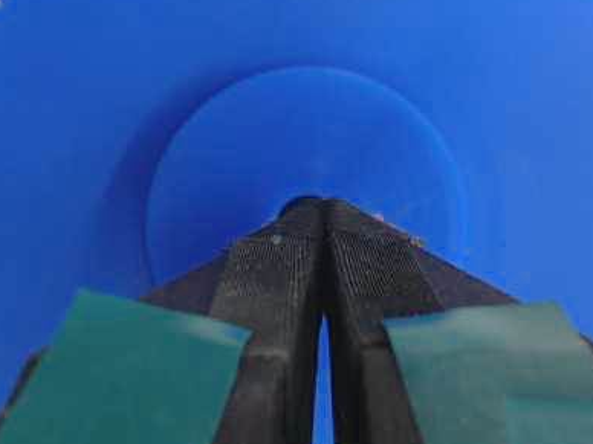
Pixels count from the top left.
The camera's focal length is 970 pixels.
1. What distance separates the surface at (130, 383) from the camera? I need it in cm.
The depth is 7.7cm.
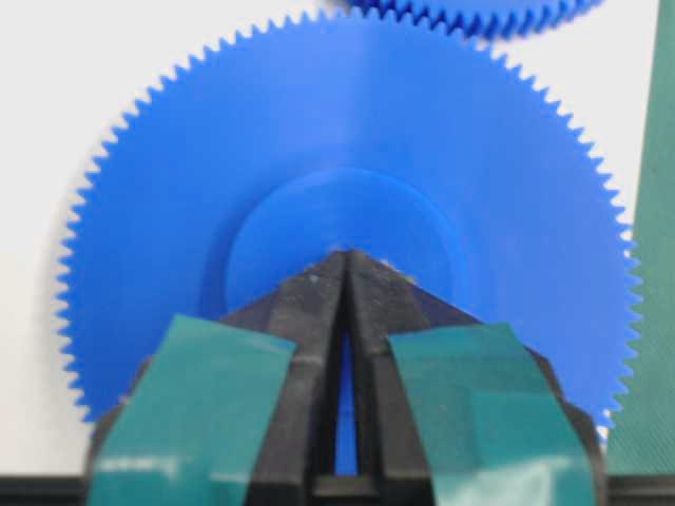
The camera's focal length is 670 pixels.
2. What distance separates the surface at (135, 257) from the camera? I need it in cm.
The depth is 16.6cm.
